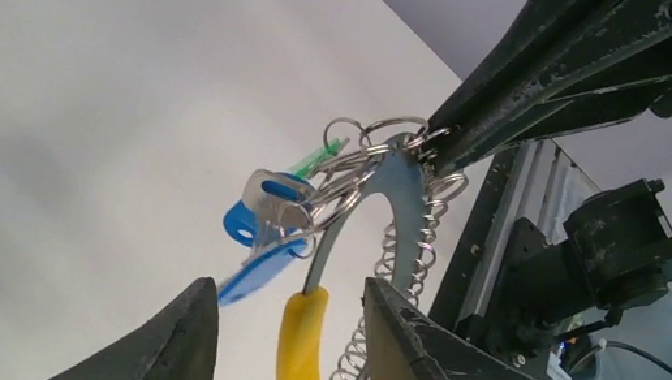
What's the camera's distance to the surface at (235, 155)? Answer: approx. 42.0 cm
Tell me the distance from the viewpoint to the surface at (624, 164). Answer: approx. 76.2 cm
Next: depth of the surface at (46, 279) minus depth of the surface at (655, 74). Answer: approx. 10.7 cm
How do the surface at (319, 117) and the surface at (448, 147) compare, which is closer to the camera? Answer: the surface at (448, 147)
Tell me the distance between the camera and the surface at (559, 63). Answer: approx. 16.2 cm
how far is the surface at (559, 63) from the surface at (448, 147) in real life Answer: approx. 4.0 cm
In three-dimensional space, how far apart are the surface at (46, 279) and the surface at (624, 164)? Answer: approx. 71.6 cm
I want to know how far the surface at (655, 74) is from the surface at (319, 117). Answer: approx. 34.4 cm
